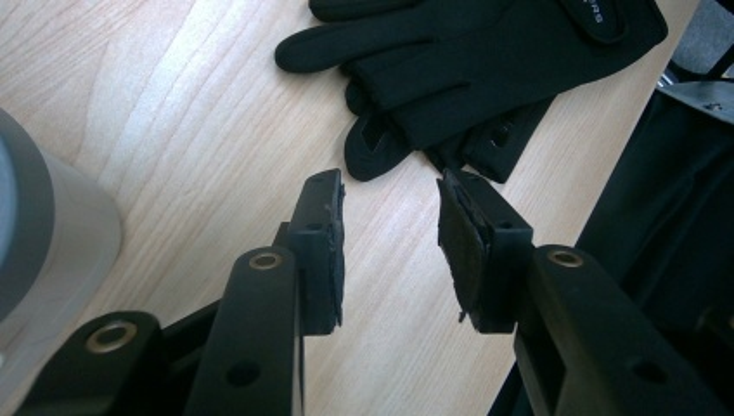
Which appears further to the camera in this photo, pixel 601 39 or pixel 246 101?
pixel 601 39

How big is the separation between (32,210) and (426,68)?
0.17 metres

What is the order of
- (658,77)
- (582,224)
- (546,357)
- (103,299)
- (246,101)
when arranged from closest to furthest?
(546,357), (103,299), (246,101), (582,224), (658,77)

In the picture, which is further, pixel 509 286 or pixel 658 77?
pixel 658 77

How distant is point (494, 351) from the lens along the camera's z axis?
203 mm

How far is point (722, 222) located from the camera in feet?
0.80

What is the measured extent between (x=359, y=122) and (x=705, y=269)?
0.24 m

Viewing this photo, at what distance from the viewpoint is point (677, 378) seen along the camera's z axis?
0.05 m

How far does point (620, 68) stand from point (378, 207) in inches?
7.08

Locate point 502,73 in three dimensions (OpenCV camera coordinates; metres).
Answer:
(0.075, -0.075, 0.208)

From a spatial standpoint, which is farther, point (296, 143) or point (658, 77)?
point (658, 77)

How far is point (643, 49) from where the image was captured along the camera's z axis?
0.24 metres

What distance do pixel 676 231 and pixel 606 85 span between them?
107 millimetres

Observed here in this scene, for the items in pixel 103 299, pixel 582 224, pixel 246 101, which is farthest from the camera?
pixel 582 224

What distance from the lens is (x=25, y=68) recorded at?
0.533 ft

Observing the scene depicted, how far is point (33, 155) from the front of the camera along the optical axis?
0.09 meters

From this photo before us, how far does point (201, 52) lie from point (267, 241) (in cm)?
9.7

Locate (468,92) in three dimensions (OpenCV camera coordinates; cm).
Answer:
(5.3, -6.1, 19.9)

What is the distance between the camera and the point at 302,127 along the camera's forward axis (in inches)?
7.47

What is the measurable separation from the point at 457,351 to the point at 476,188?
129 mm

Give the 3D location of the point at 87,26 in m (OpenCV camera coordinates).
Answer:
(-0.128, -0.083, 0.170)

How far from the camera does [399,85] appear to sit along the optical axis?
0.19 m

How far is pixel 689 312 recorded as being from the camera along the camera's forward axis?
0.23m
